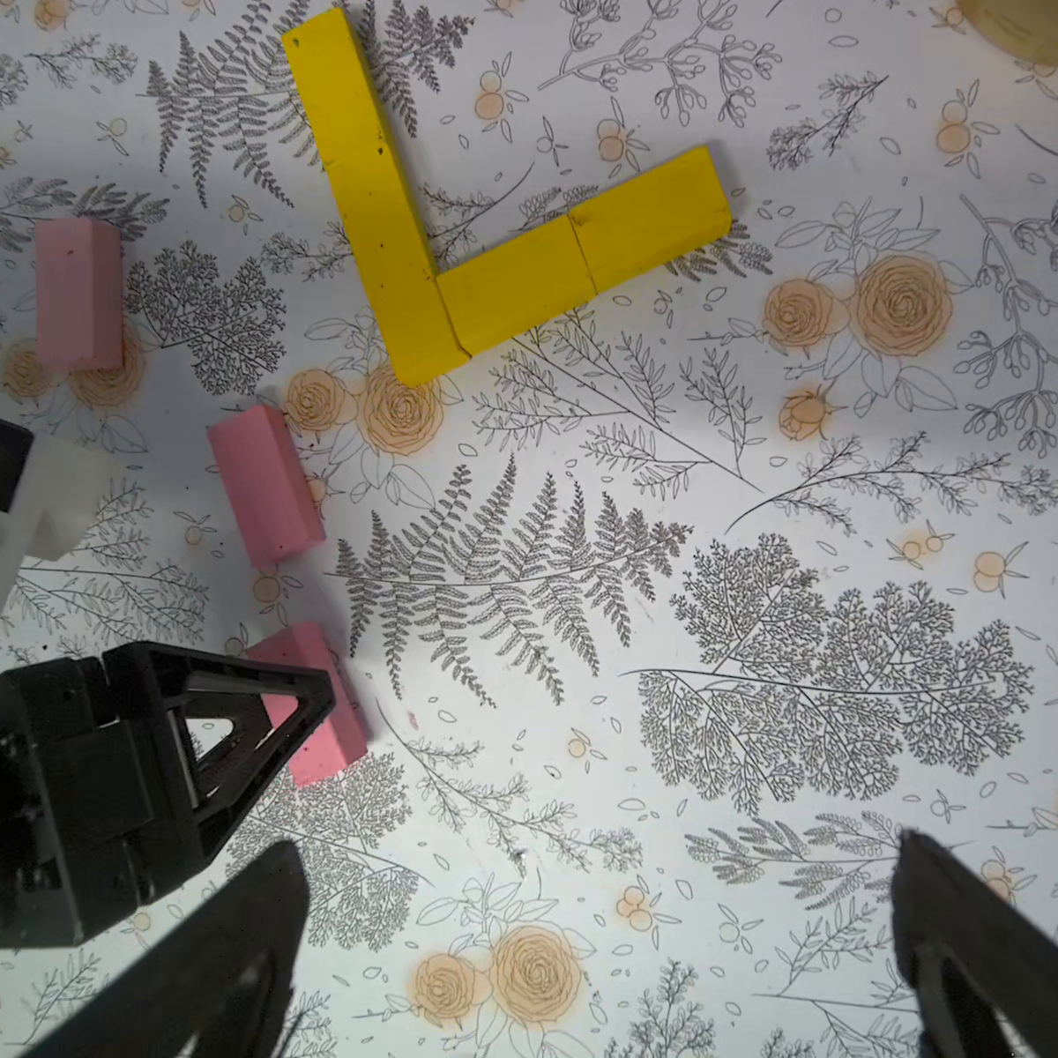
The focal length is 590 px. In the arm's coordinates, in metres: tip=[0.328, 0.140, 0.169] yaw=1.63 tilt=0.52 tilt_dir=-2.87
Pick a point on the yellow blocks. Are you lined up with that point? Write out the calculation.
Yellow blocks: at (518, 286)
Going straight down, the gripper lands at: (640, 677)
Gap right in the picture ~ -0.051 m
Gap up in the picture ~ 0.152 m
Picture right, in the arm's axes = (cos(yaw), sin(yaw)) = (cos(1.63), sin(1.63)) = (-0.059, 0.998)
Picture up, in the arm's axes = (-sin(yaw), cos(yaw)) = (-0.998, -0.059)
Move = gap right * picture right + gap up * picture up = -0.051 * (-0.059, 0.998) + 0.152 * (-0.998, -0.059) = (-0.149, -0.060) m
Target = tip + move = (0.328, 0.140) + (-0.149, -0.060) = (0.179, 0.080) m
Length of the move = sqrt((-0.149)**2 + (-0.060)**2) = 0.161 m
Lined up (within 0.02 m)? 0.161 >= 0.02, so no
